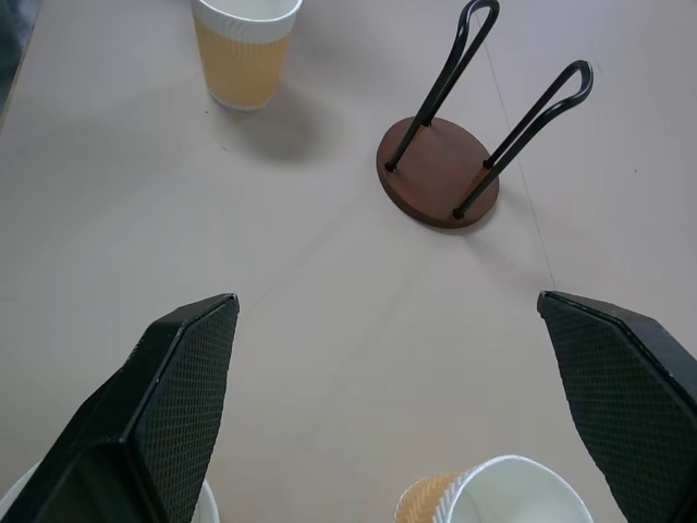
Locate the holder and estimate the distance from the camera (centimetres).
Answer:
<438, 168>, 34.1 cm
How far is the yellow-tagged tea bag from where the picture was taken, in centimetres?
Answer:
No yellow-tagged tea bag in view.
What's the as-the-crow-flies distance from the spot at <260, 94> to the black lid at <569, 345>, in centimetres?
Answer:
Not in this picture.
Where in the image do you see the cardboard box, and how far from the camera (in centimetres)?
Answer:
Not in the image.
